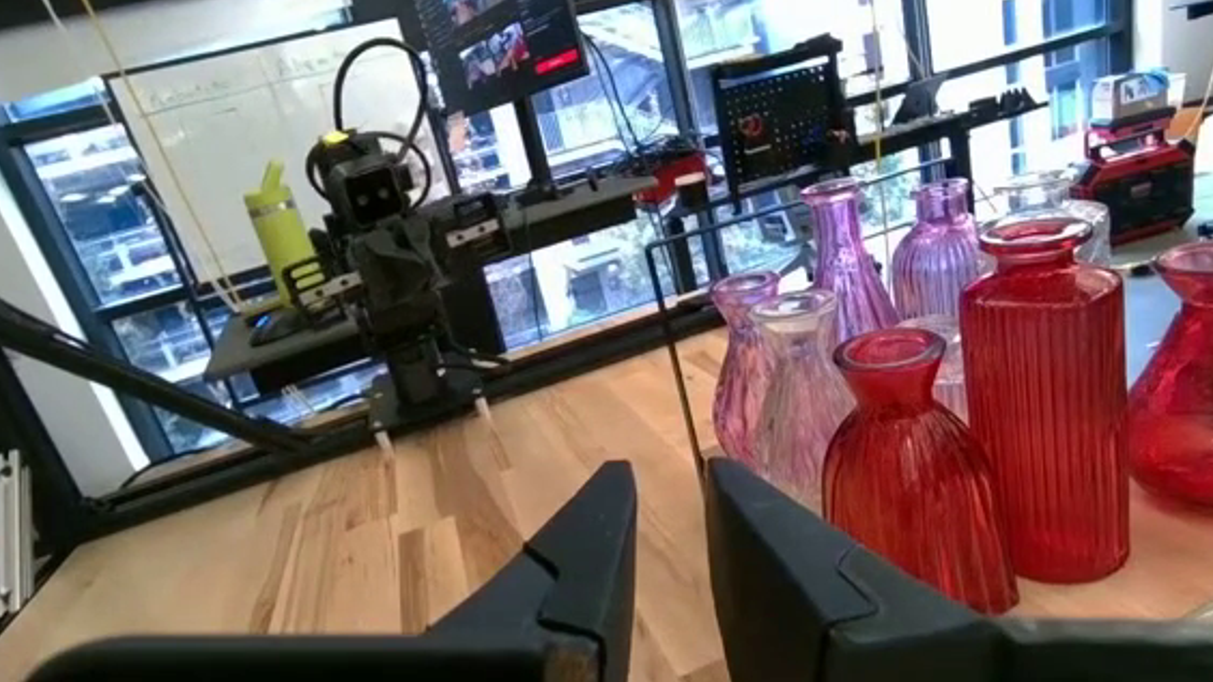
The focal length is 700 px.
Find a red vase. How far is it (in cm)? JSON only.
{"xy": [1046, 306], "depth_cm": 23.5}
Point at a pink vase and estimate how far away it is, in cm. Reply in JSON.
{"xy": [740, 291], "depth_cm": 34.9}
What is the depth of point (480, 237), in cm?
59.2
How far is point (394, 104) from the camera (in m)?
3.166
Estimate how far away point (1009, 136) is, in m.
3.441
